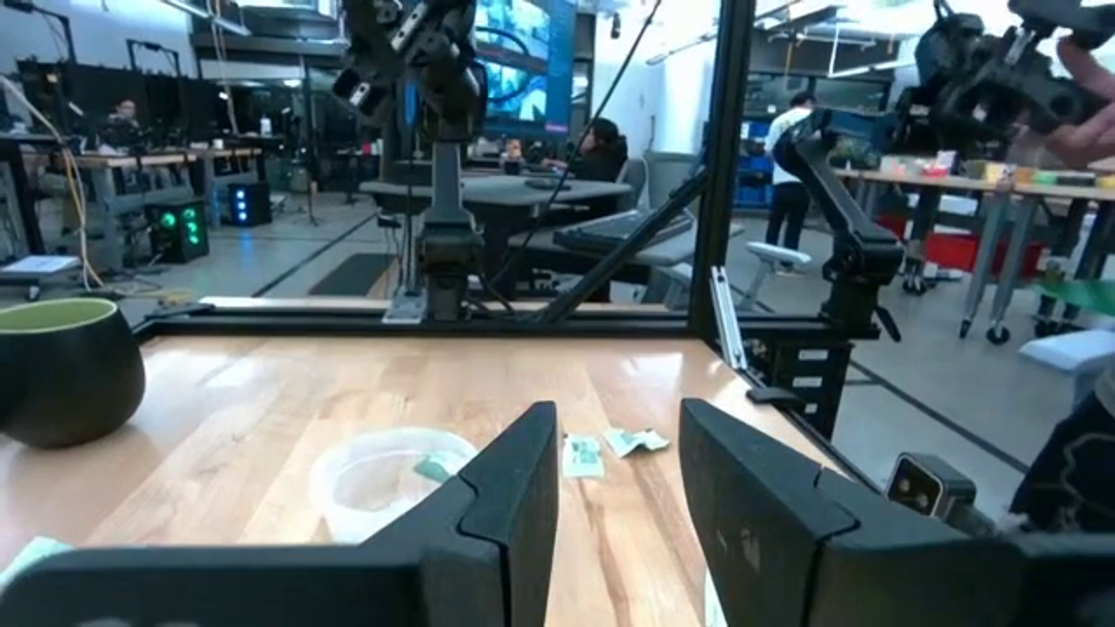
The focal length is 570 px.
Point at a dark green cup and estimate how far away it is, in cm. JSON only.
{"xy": [63, 370], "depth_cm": 42.5}
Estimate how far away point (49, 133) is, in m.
3.25
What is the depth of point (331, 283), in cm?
370.7
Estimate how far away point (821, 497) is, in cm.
6.6
